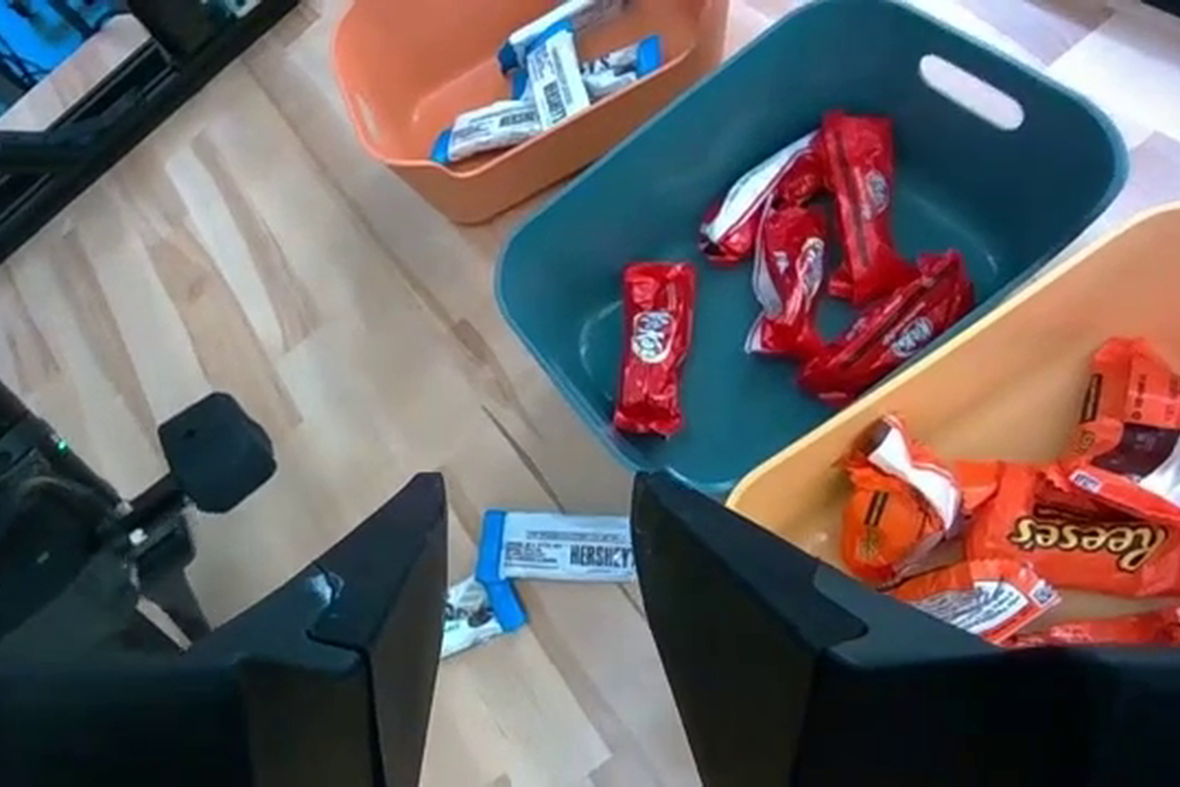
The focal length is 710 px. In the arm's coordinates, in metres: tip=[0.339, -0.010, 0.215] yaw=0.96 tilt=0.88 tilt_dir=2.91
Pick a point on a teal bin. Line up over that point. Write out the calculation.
Teal bin: pixel (1001, 195)
Where the gripper would land: (731, 642)
Gap right in the image ≈ 0.133 m
Gap up in the image ≈ 0.164 m
Image right, in the arm's axes = (cos(yaw), sin(yaw)) = (cos(0.96), sin(0.96)) = (0.574, 0.819)
Image up, in the arm's axes = (-sin(yaw), cos(yaw)) = (-0.819, 0.574)
Move = gap right × image right + gap up × image up = 0.133 × (0.574, 0.819) + 0.164 × (-0.819, 0.574) = (-0.058, 0.203) m
Target = tip + move = (0.339, -0.010) + (-0.058, 0.203) = (0.281, 0.193) m
Length of the move = √((-0.058)² + 0.203²) = 0.211 m
Lined up already (within 0.02 m)? 0.211 ≥ 0.02, so no
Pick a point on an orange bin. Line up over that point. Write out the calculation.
Orange bin: pixel (414, 44)
Where the gripper would land: (731, 642)
Gap right in the image ≈ -0.134 m
Gap up in the image ≈ 0.350 m
Image right, in the arm's axes = (cos(yaw), sin(yaw)) = (cos(0.96), sin(0.96)) = (0.574, 0.819)
Image up, in the arm's axes = (-sin(yaw), cos(yaw)) = (-0.819, 0.574)
Move = gap right × image right + gap up × image up = -0.134 × (0.574, 0.819) + 0.350 × (-0.819, 0.574) = (-0.364, 0.091) m
Target = tip + move = (0.339, -0.010) + (-0.364, 0.091) = (-0.025, 0.081) m
Length of the move = √((-0.364)² + 0.091²) = 0.375 m
Lined up already (within 0.02 m)? 0.375 ≥ 0.02, so no
